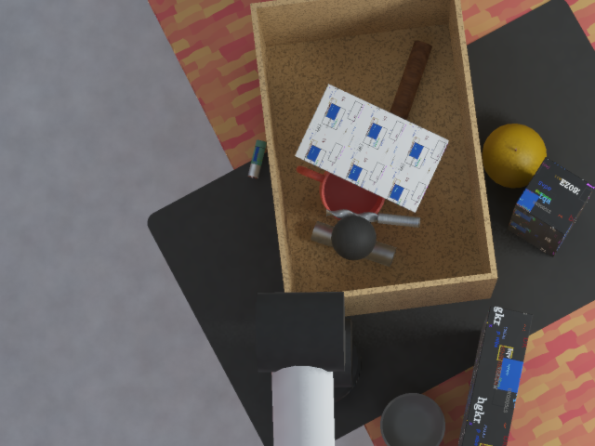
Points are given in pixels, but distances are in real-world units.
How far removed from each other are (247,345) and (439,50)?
46.9 centimetres

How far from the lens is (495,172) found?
9.704ft

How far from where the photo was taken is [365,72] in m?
3.043

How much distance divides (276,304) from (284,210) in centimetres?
57.2

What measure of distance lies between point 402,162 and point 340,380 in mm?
282

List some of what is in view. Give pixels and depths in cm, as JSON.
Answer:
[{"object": "bowl", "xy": [413, 421], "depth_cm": 297.2}]

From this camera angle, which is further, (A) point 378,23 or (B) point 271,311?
(A) point 378,23

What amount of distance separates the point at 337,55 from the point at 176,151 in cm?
70.7

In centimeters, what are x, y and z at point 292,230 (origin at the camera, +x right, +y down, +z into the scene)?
(-0.7, 1.0, 301.6)

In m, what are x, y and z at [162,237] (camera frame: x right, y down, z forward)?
(-0.180, 0.019, 3.026)

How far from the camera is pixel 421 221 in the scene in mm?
3011

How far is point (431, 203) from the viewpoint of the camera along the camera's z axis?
301.4cm

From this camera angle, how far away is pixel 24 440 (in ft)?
11.952

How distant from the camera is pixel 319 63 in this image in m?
3.048

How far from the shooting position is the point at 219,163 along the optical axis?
369.5 centimetres

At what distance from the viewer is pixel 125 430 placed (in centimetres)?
363.8

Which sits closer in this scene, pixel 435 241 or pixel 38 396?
pixel 435 241

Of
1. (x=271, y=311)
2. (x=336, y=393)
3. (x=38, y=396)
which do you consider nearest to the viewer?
(x=271, y=311)
